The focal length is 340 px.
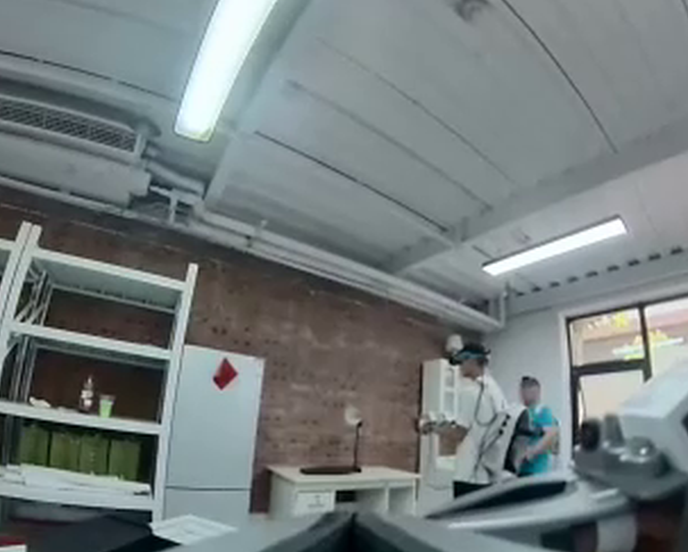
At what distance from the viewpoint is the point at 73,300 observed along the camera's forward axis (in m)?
2.11

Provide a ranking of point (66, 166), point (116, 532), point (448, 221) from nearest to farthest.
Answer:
1. point (116, 532)
2. point (66, 166)
3. point (448, 221)

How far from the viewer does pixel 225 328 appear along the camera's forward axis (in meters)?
2.72

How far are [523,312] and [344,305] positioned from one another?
2.60 m

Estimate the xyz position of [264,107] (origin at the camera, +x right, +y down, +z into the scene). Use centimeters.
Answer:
(-43.3, -94.4, 184.7)

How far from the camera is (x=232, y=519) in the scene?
66.96 inches

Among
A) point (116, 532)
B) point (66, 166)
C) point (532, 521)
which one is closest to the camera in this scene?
point (532, 521)

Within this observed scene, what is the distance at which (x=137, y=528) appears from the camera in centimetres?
57.8

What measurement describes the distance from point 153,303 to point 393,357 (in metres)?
2.48

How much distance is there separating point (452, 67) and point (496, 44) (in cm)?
25.5

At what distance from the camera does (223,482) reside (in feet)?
5.75

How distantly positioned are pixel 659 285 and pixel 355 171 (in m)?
3.76

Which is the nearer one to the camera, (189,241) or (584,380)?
(189,241)

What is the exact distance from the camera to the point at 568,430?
3467 millimetres

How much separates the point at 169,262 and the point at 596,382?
4877 millimetres

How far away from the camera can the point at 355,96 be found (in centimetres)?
197.7

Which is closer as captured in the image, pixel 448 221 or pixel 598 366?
pixel 448 221

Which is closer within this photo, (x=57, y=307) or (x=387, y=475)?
(x=57, y=307)

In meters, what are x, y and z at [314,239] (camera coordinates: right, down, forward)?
(-0.297, -0.374, 3.504)

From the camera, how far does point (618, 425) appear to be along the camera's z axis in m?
0.16

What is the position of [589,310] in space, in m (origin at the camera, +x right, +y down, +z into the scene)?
(3.130, 0.326, 3.831)

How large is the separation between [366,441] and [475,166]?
2.68m

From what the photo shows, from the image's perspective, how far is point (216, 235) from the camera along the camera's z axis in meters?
2.68
